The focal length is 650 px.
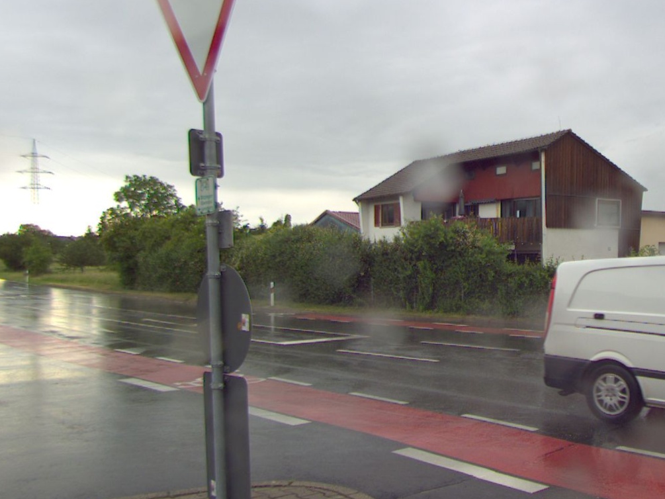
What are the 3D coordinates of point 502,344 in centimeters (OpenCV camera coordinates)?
(214, 114, 795)

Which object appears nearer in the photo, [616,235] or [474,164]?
[616,235]

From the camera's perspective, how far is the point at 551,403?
731 cm

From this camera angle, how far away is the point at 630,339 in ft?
21.7

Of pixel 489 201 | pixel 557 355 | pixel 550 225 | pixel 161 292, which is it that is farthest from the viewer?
pixel 161 292

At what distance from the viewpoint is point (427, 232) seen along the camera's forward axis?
25.1 metres

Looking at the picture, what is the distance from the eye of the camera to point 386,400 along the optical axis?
793 centimetres

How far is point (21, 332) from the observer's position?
17.8m

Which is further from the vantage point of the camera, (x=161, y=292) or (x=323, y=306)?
(x=161, y=292)

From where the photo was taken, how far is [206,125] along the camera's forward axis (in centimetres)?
384

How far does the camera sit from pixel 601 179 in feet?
107

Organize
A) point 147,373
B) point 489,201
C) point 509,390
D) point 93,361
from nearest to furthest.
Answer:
point 509,390 < point 147,373 < point 93,361 < point 489,201

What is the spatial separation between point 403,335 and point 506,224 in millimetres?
9358

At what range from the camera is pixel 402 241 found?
1056 inches

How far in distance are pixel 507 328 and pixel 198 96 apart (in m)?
5.35

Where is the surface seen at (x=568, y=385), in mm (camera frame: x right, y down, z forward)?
(2741, 1520, 7222)

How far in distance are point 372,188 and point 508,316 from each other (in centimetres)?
3248

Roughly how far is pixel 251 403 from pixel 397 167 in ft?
116

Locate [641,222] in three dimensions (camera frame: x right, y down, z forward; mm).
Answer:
(17375, -1543, 34670)

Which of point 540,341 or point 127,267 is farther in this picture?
point 127,267

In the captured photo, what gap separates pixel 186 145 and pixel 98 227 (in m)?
46.9

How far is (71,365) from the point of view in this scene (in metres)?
12.0

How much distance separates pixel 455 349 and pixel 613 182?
15.3m
